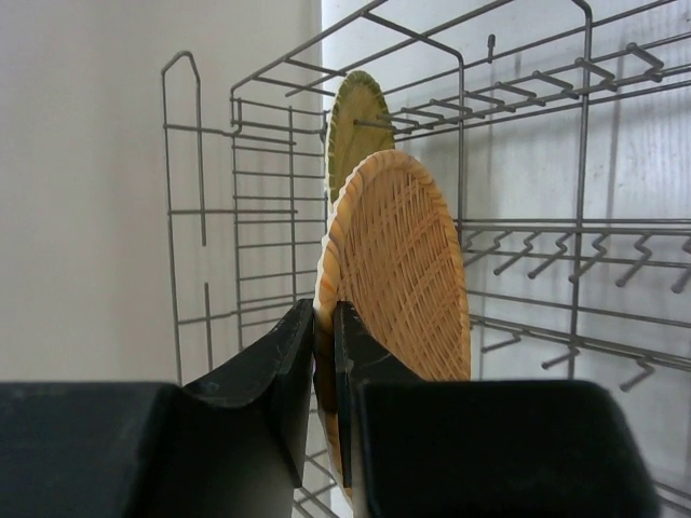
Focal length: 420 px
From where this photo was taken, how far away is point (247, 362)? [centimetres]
The distance from the camera to point (247, 362) is 8.9 cm.
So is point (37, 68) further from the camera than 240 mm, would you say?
yes
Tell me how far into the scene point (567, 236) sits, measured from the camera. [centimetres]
From the lens, point (567, 236) is about 35.0 cm away.
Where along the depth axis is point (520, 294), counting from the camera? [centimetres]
Along the camera's viewing axis, point (520, 294) is 39.2 cm out.
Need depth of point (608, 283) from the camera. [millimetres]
The distance between the lens and point (608, 283) is 330 mm.
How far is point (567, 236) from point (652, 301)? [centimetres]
The straight-line distance between point (567, 236) and point (652, 301) is 7.8 cm.
